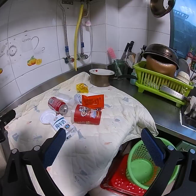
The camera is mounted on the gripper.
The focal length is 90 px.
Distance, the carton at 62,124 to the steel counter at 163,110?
53.1 cm

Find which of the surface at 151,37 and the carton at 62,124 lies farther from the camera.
The surface at 151,37

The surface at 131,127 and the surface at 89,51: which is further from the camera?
The surface at 89,51

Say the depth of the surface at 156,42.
56.3 cm

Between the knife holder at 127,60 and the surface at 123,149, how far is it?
87.8 cm

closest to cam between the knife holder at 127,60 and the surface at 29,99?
The surface at 29,99

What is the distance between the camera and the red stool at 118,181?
37.8 cm

